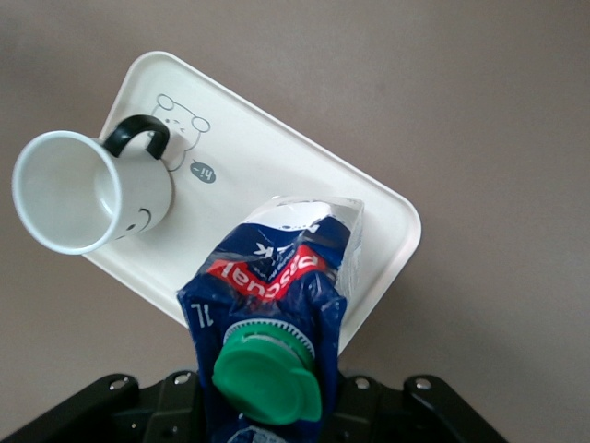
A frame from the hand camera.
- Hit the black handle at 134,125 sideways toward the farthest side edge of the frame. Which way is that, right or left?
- Right
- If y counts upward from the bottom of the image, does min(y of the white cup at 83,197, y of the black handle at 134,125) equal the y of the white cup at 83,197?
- Yes
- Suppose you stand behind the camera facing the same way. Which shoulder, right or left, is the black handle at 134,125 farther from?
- Right
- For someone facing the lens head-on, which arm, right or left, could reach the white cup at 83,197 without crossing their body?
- Right
